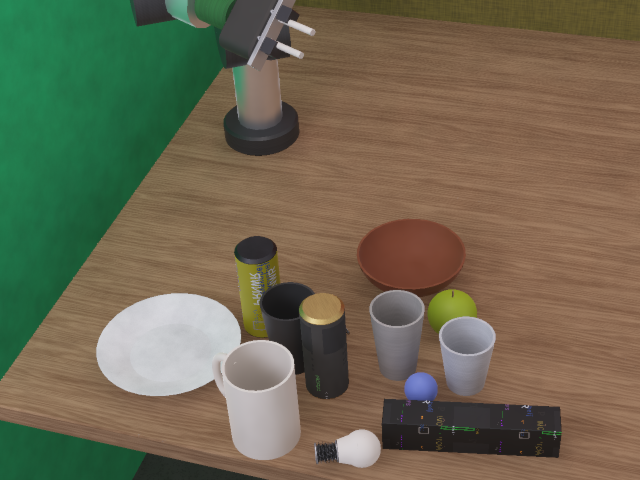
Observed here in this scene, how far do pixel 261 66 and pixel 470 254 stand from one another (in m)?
0.425

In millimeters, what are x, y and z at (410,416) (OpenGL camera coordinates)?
(103, -201, -1301)

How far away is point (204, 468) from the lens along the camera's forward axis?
2.211 meters

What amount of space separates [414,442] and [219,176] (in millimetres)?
613

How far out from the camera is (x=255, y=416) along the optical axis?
127.5cm

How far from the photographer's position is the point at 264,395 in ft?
4.114

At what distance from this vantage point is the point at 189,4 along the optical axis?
1380mm

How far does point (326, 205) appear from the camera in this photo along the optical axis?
66.34 inches

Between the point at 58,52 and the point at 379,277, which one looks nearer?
the point at 379,277

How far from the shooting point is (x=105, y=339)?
146.4 cm

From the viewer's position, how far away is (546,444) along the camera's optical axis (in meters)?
1.288

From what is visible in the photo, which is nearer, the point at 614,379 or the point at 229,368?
the point at 229,368

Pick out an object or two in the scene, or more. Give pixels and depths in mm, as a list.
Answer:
- cup (466,340): 1390 mm
- box (471,428): 1285 mm

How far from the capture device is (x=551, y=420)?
4.217 ft

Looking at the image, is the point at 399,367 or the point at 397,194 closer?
the point at 399,367

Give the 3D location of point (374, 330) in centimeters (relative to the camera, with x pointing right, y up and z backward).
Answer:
(6.5, -10.8, -136.5)

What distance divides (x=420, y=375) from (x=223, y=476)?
937 millimetres

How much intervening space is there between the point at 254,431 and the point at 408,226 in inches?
16.59
